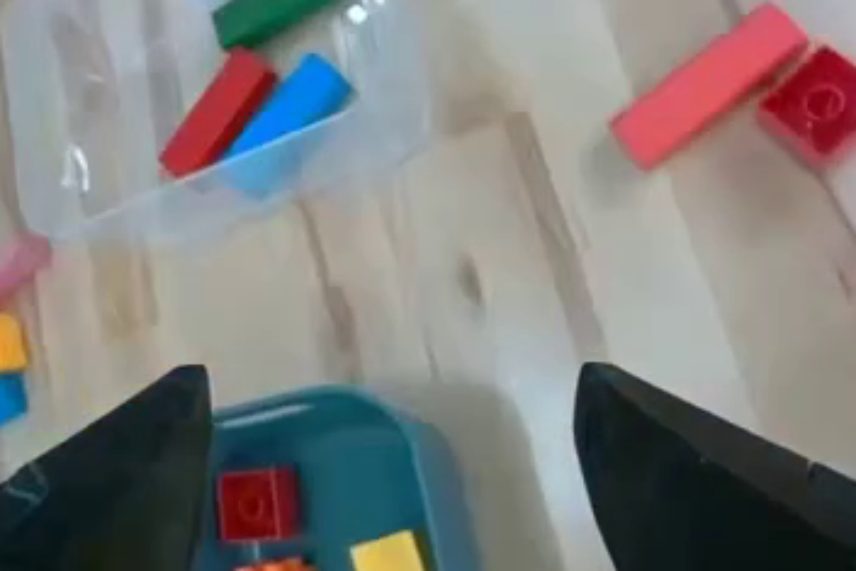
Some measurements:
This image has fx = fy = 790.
Q1. If the red cube near x=256, y=492 were slid sideways to the farther side edge of the photo, which edge would it reach, right or left?
A1. Right.

Q2. If we want the red cube near x=256, y=492 and the pink bar near x=706, y=86 less likely to touch, which way should the red cube near x=256, y=492 be nudged sideways in the picture, left or right?
A2. Left.

Q3. Scanning this photo from bottom to top, which of the pink bar near x=706, y=86 or the red cube near x=256, y=492 do you reach last?
A3. The pink bar.

